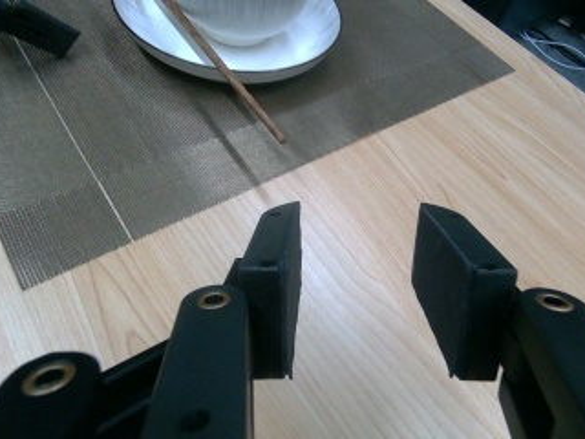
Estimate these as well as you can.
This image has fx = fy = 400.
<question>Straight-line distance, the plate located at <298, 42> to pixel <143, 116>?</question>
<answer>Best guess: 14.5 cm.</answer>
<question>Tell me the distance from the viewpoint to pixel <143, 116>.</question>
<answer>28.6 cm from the camera.</answer>
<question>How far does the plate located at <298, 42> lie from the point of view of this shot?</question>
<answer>That's 33.9 cm.</answer>
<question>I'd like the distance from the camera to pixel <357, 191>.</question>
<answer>It's 27.7 cm away.</answer>
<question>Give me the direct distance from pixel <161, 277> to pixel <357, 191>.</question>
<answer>Best guess: 13.9 cm.</answer>
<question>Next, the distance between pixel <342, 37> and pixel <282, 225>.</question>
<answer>approx 34.0 cm</answer>
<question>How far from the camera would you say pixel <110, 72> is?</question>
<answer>Somewhere near 30.5 cm.</answer>
